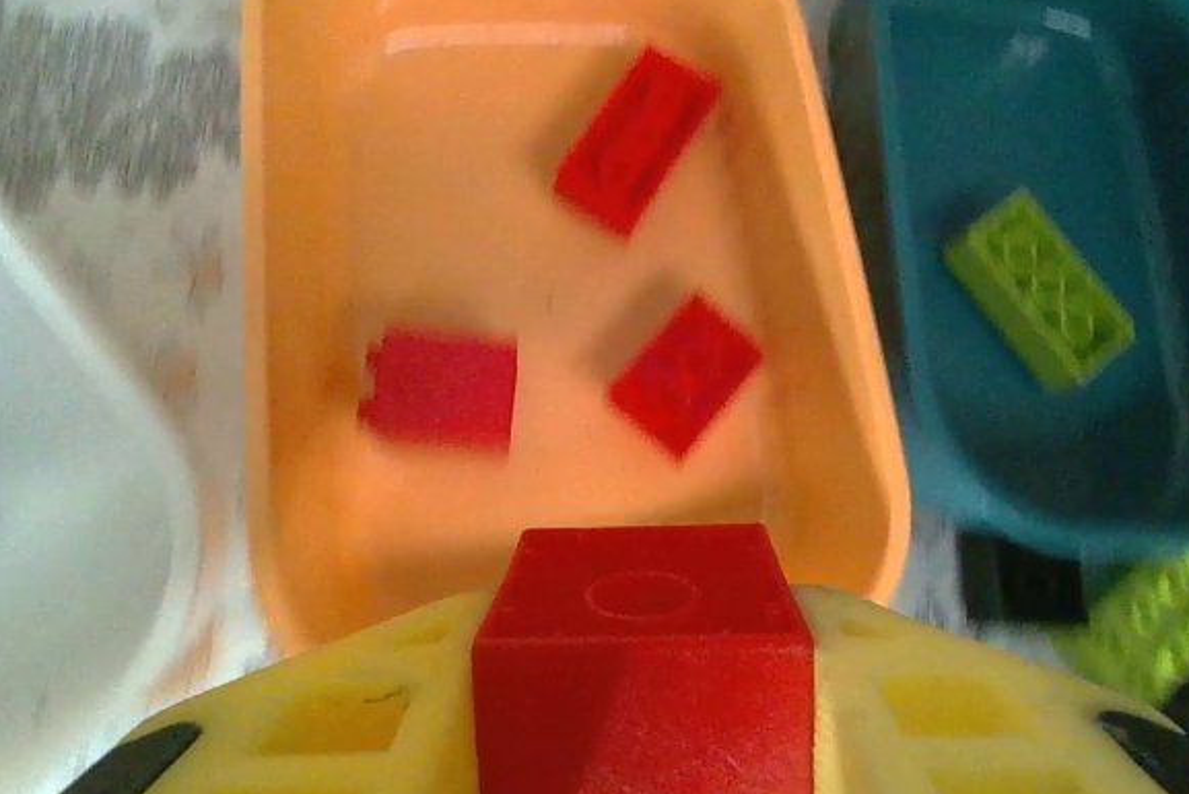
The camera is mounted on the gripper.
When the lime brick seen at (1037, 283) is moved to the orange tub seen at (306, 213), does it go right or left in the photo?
left

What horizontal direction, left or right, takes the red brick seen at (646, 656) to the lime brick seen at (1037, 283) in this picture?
right

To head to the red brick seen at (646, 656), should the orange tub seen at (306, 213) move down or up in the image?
down

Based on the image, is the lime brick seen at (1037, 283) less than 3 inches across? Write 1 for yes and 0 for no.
1

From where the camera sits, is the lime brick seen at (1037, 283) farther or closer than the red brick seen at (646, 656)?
farther

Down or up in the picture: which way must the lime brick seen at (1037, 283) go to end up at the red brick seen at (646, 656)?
down

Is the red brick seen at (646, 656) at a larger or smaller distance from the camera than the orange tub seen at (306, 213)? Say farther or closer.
closer

